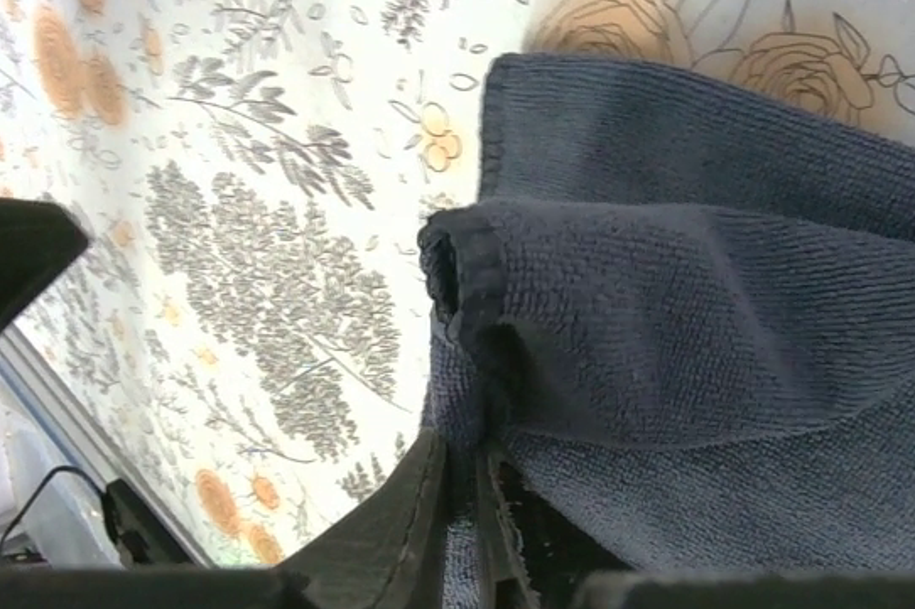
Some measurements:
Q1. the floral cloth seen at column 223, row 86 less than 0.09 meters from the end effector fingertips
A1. no

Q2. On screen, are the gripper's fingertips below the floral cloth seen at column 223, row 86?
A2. yes

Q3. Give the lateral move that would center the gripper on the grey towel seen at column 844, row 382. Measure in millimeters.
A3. 72 millimeters right

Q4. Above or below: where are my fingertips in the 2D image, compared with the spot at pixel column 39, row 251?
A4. below

